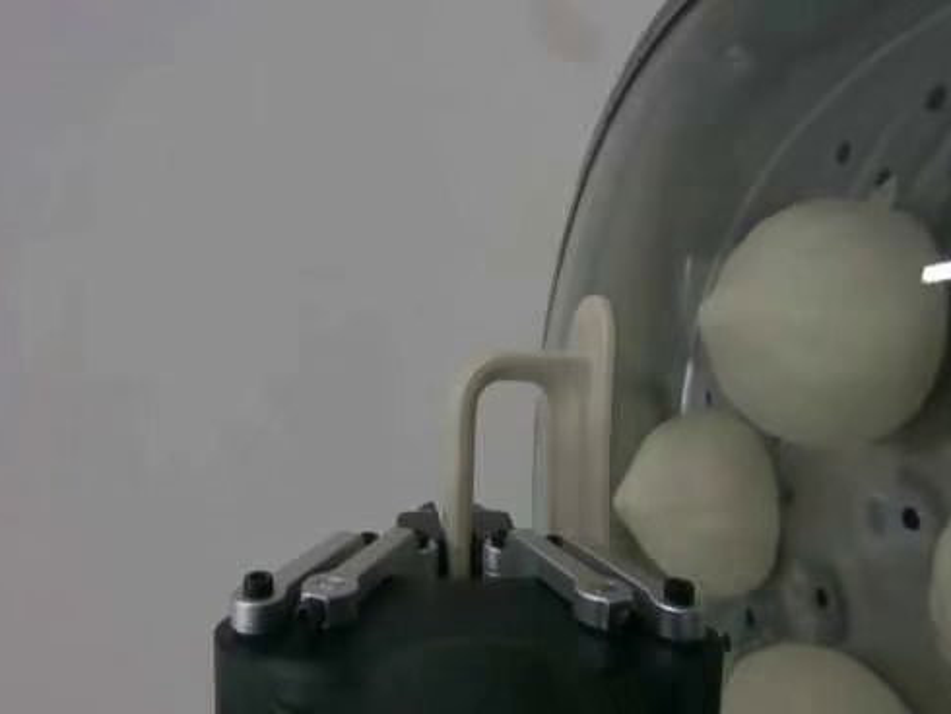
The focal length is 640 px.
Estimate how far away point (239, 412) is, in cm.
49.5
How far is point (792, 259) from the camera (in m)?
0.176
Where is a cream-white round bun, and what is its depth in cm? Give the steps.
Pixel: (821, 313)
Edges: (822, 200), (822, 445)
Apparent span = 445 − 200 = 245 px
True span ≈ 7.0 cm
Distance from the camera = focal length × true span ÷ apparent span = 640 × 7.0 ÷ 245 = 18.3 cm
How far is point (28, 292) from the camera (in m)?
0.490
